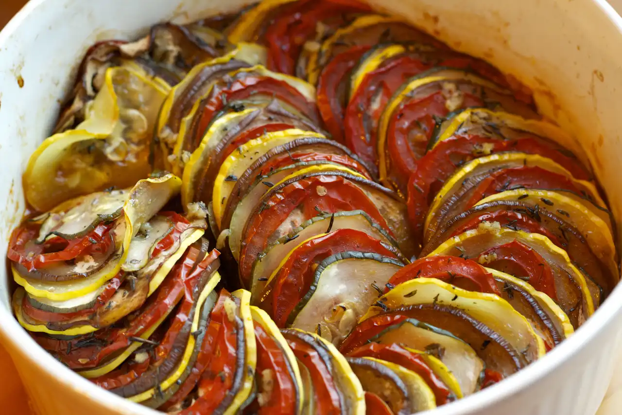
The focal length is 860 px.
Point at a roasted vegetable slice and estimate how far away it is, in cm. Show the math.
Pixel: (544, 225)
Edge pixels: (455, 216), (615, 255)
Apparent size = √((615 - 455)² + (255 - 216)²) = 165 px
Physical size ≈ 5.1 cm
Distance = focal length · physical size / apparent size = 860 · 5.1 / 165 = 26.6 cm
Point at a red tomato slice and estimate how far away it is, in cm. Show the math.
Pixel: (134, 322)
Edge pixels: (61, 361), (218, 255)
Apparent size = √((218 - 61)² + (361 - 255)²) = 189 px
Physical size ≈ 5.3 cm
Distance = focal length · physical size / apparent size = 860 · 5.3 / 189 = 24.1 cm
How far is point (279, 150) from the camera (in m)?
0.27
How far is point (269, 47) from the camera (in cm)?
32.8
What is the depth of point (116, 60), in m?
0.31
